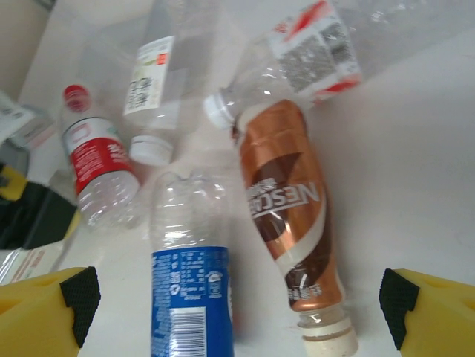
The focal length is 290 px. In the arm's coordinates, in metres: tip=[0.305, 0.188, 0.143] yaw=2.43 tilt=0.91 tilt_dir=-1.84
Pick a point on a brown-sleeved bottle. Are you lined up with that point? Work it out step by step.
Brown-sleeved bottle: pixel (286, 201)
Spot straight below the gripper: (316, 280)
Error right in the image ≈ -0.010 m
Error up in the image ≈ 0.045 m
Image right, in the arm's axes = (cos(yaw), sin(yaw)) = (cos(2.43), sin(2.43)) = (-0.757, 0.653)
Image up, in the arm's axes = (-sin(yaw), cos(yaw)) = (-0.653, -0.757)
Move = error right × image right + error up × image up = -0.010 × (-0.757, 0.653) + 0.045 × (-0.653, -0.757) = (-0.022, -0.041) m
Target = tip + move = (0.305, 0.188) + (-0.022, -0.041) = (0.283, 0.147) m
Length of the move = √((-0.022)² + (-0.041)²) = 0.047 m
Lined up (within 0.02 m)? 0.047 ≥ 0.02, so no
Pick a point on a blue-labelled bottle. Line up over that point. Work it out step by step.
Blue-labelled bottle: pixel (188, 297)
Spot straight below the gripper: (316, 280)
Error right in the image ≈ -0.084 m
Error up in the image ≈ -0.011 m
Image right, in the arm's axes = (cos(yaw), sin(yaw)) = (cos(2.43), sin(2.43)) = (-0.757, 0.653)
Image up, in the arm's axes = (-sin(yaw), cos(yaw)) = (-0.653, -0.757)
Move = error right × image right + error up × image up = -0.084 × (-0.757, 0.653) + (-0.011) × (-0.653, -0.757) = (0.071, -0.047) m
Target = tip + move = (0.305, 0.188) + (0.071, -0.047) = (0.376, 0.141) m
Length of the move = √(0.071² + (-0.047)²) = 0.085 m
Lined up already (within 0.02 m)? 0.085 ≥ 0.02, so no
